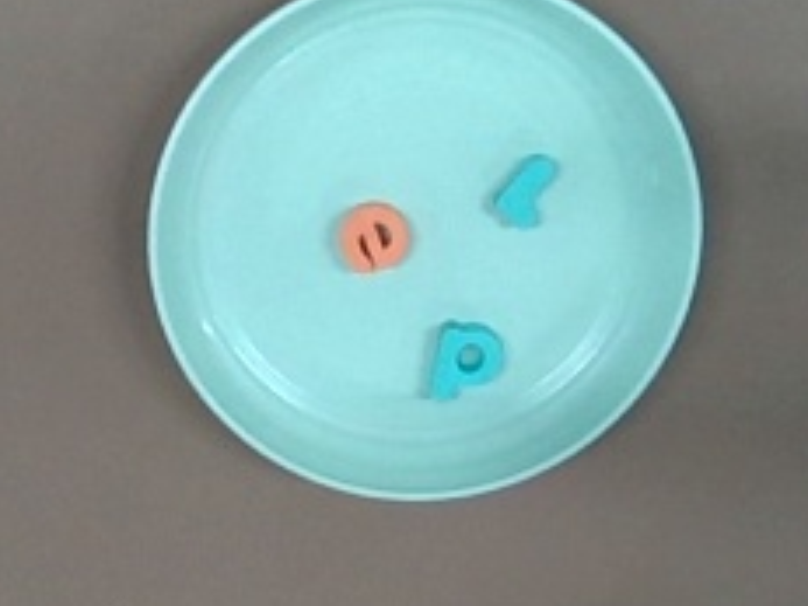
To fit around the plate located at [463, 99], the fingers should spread 0.196 m.
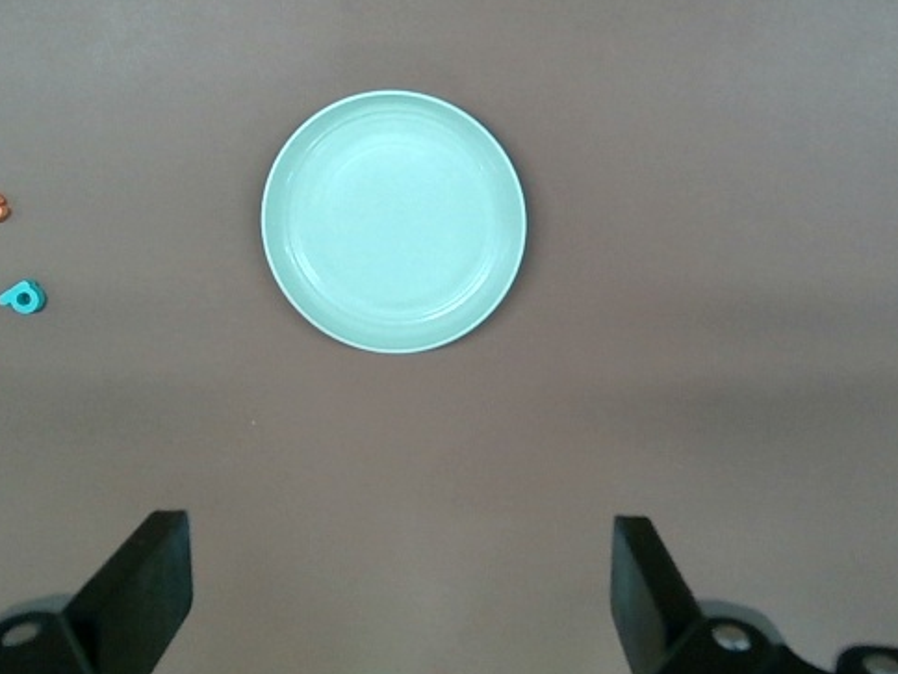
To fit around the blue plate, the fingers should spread 0.198 m.
